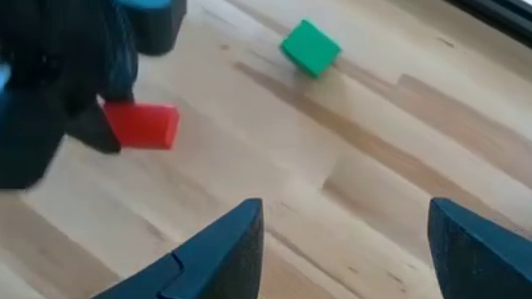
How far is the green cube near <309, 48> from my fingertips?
Around 0.235 meters
